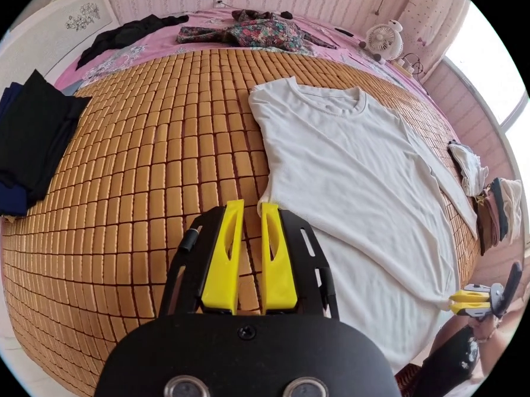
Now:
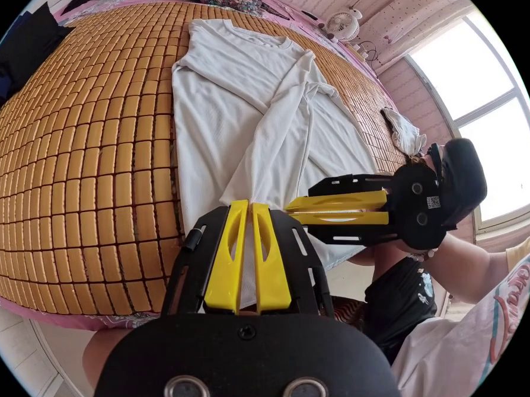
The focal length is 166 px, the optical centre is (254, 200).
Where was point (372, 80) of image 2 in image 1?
[427, 101]
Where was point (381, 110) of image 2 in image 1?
[448, 148]
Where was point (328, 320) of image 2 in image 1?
on the gripper
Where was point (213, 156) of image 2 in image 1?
hidden
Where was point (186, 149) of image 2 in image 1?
hidden
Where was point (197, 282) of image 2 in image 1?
on the gripper
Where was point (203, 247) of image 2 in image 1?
on the gripper
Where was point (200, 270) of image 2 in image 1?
on the gripper
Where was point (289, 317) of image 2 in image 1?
on the gripper
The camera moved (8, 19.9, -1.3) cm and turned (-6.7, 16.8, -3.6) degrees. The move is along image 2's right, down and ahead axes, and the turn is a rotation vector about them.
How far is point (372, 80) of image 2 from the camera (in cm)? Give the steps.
In image 1: (427, 101)
Lens distortion: too large to triangulate
Depth by eye ≈ 73.9 cm
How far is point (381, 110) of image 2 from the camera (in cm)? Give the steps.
In image 1: (448, 148)
Lens distortion: too large to triangulate
Depth by eye ≈ 57.3 cm
